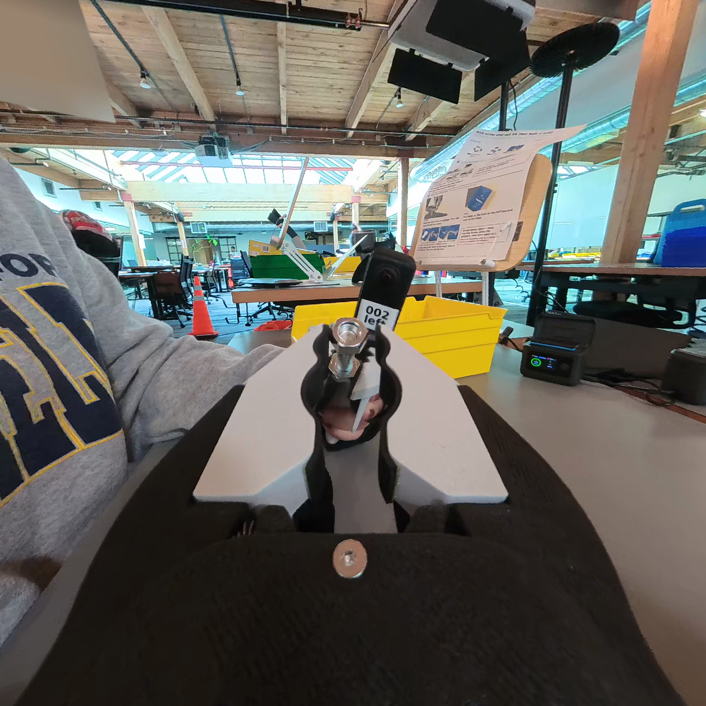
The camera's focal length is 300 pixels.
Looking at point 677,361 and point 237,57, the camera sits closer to point 677,361.
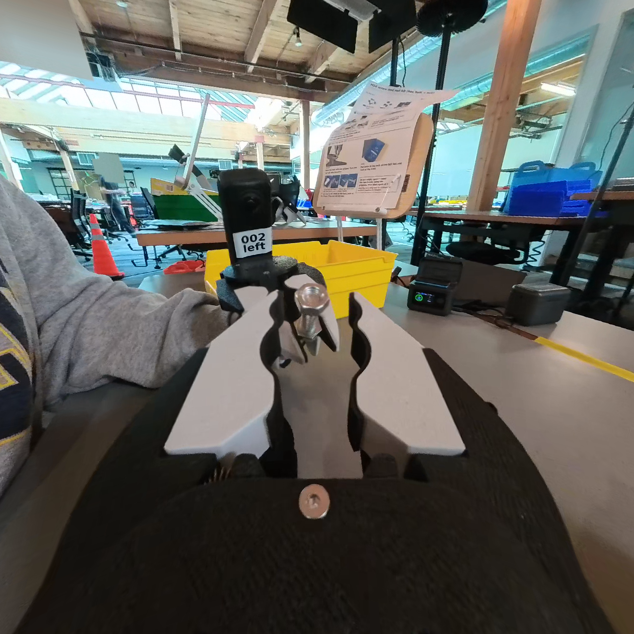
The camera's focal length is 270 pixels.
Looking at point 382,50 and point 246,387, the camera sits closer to point 246,387.
